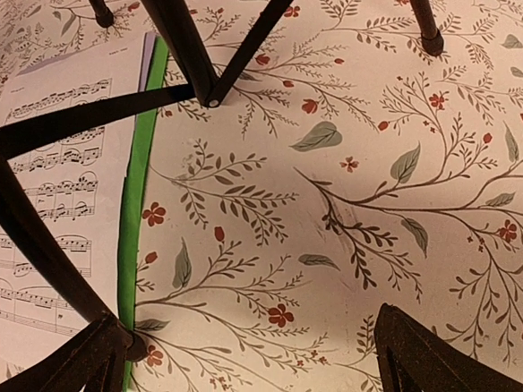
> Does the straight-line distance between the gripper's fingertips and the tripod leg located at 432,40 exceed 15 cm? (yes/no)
yes
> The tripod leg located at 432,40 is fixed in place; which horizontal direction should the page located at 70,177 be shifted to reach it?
right
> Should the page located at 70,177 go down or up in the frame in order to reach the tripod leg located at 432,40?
up
